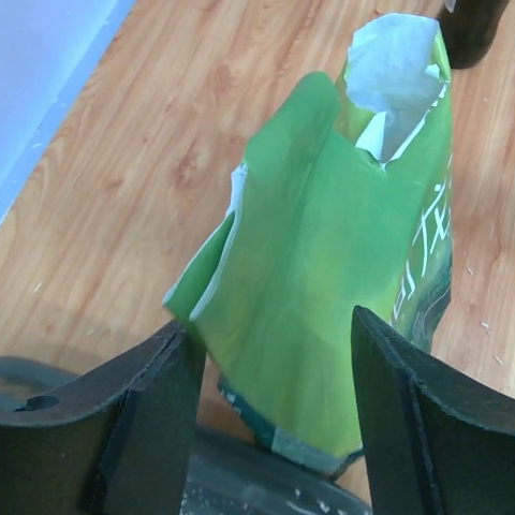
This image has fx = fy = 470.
Prompt: So if I just push forward from here, do I pass within 0.007 metres of the green bag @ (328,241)? Reply YES or NO.
Response: NO.

Prompt: Left or right: which way must the jaws travel to line up with the dark bottle?
Response: Right.

Prompt: how far is the green bag in front of gripper along the direction its pointing
Response: 0.030 metres.

Prompt: Moving forward 0.58 metres along where it's aimed, does the hand stay short of the dark bottle? Reply YES or NO.
Response: NO.

